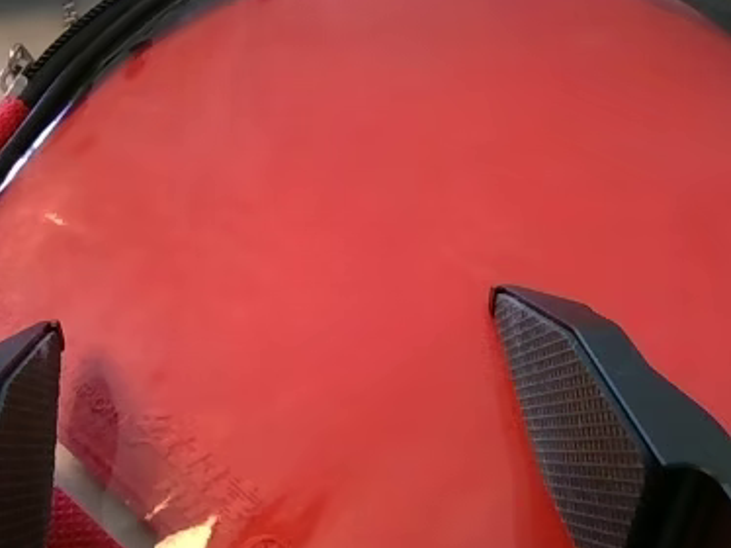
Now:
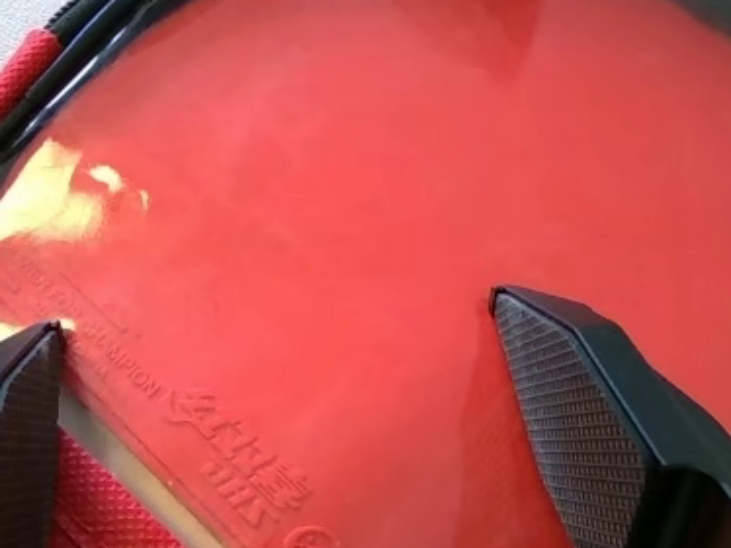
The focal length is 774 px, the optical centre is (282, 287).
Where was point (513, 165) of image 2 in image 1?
[467, 163]
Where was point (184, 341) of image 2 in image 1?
[151, 367]
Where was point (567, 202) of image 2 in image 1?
[524, 192]
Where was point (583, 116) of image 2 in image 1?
[537, 106]
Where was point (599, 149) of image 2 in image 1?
[555, 136]
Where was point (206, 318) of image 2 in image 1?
[170, 343]
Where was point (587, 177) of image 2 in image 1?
[544, 165]
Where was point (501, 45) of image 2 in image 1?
[450, 51]
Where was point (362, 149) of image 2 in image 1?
[316, 167]
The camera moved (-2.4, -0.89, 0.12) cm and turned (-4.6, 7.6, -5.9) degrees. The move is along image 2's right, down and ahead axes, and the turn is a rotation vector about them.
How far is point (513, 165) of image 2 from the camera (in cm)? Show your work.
In image 1: (467, 163)
Lens distortion: small
With the camera's turn undone = (467, 163) rotated by (4.6, -7.6, 5.9) degrees = (378, 116)
Shift in x = 378 - 513 = -135 px
Pixels from centre = 378 - 282 = 96 px
Depth = (focal length × move right - pixels from centre × move ahead) / shift = (774 × (-2.4) - 96 × 0.12) / (-135) = (-1857.6 - 11.52) / (-135) = -1869.12 / (-135) = 13.8 cm
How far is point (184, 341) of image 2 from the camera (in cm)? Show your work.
In image 1: (151, 367)
Lens distortion: small
With the camera's turn undone = (151, 367) rotated by (4.6, -7.6, 5.9) degrees = (39, 287)
Shift in x = 39 - 184 = -145 px
Pixels from centre = 39 - 282 = -243 px
Depth = (focal length × move right - pixels from centre × move ahead) / shift = (774 × (-2.4) - (-243) × 0.12) / (-145) = (-1857.6 - (-29.16)) / (-145) = -1828.44 / (-145) = 12.6 cm
